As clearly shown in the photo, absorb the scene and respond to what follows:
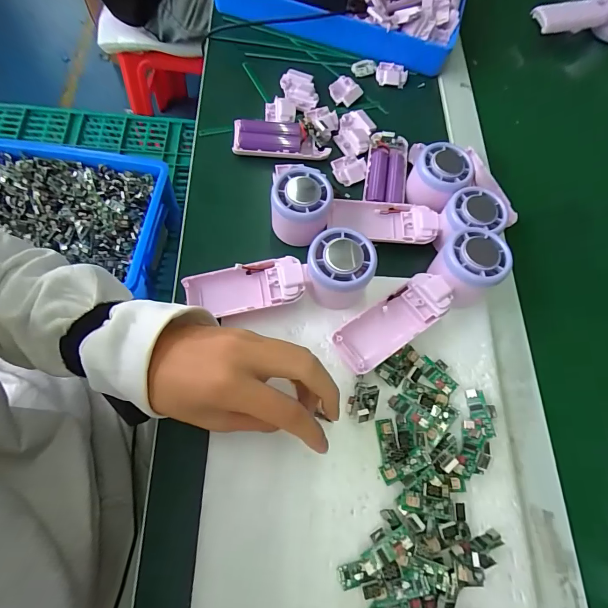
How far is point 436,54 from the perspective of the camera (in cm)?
44.0

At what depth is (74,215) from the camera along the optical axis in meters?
0.606

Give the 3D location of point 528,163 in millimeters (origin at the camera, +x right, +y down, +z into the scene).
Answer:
(530, -332, 861)

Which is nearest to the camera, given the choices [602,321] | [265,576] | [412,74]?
[265,576]

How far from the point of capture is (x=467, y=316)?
0.343 meters

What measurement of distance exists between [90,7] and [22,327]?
1.396 meters

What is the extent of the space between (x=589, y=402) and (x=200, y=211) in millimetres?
764

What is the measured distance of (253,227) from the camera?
464mm

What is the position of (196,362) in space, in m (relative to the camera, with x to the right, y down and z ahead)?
(-0.066, 0.036, 0.226)

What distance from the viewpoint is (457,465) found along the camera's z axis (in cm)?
28.3

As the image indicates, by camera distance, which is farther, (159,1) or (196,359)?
(159,1)

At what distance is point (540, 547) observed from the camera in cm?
29.5

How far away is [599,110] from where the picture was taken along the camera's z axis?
726 millimetres

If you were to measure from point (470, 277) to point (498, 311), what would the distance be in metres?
0.081

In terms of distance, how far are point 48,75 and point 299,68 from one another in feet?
4.572

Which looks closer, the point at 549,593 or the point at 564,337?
the point at 549,593

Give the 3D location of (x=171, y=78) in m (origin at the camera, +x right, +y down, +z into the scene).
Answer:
(-0.432, -0.735, 1.186)

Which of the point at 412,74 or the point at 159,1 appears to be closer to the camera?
the point at 412,74

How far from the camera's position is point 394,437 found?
29.5 cm

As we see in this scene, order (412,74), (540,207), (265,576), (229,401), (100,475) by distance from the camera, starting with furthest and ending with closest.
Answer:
(540,207)
(412,74)
(100,475)
(265,576)
(229,401)

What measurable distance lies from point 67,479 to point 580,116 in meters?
1.042

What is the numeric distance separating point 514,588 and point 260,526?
19.3 cm

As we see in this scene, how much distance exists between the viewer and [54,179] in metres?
0.626
